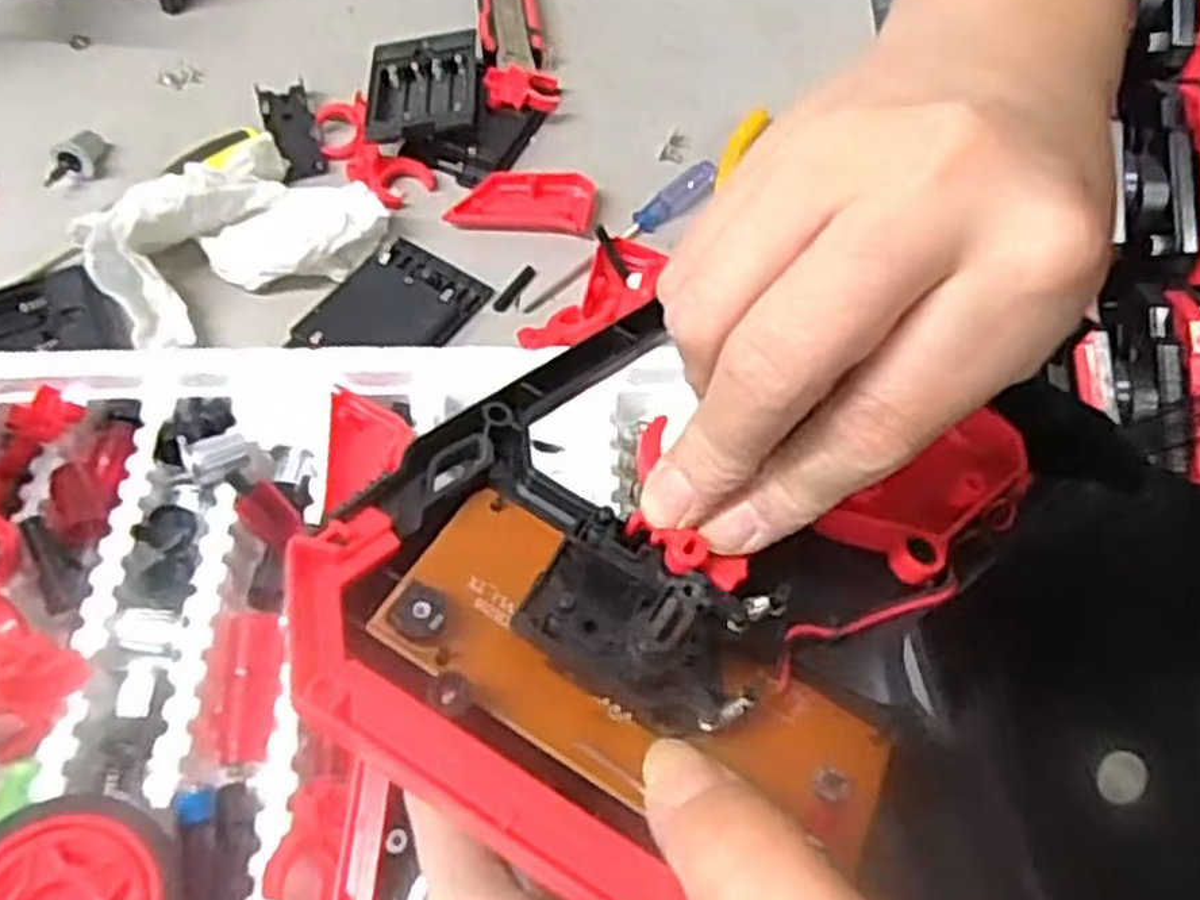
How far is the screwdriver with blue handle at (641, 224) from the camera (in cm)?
45.9
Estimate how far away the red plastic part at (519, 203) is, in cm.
46.7
